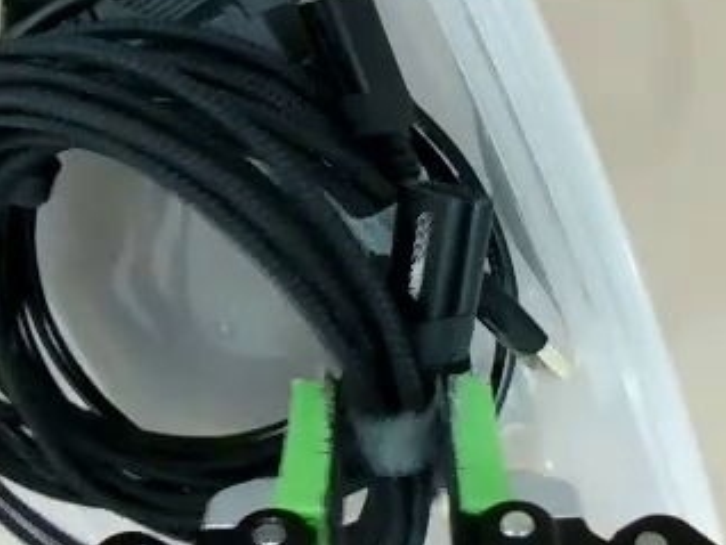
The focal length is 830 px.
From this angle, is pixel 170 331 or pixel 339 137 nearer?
pixel 339 137

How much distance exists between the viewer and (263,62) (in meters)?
0.161

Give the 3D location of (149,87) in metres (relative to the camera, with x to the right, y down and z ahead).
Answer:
(-0.040, -0.034, 0.147)

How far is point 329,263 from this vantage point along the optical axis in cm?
14.3

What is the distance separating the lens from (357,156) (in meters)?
0.161

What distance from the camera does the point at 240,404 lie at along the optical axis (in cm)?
26.6

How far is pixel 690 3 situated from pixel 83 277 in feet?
0.685

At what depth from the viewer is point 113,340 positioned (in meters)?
0.263

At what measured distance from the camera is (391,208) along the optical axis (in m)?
0.163

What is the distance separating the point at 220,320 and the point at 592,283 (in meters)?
0.145

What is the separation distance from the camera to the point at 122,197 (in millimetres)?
247

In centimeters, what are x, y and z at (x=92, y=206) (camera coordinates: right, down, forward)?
(-8.5, -2.0, 24.9)

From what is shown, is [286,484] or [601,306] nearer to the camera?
[286,484]

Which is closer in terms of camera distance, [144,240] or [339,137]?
[339,137]

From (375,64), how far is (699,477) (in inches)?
4.13

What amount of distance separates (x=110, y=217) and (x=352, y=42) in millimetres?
123

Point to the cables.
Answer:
(126, 249)

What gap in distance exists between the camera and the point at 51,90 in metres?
0.147
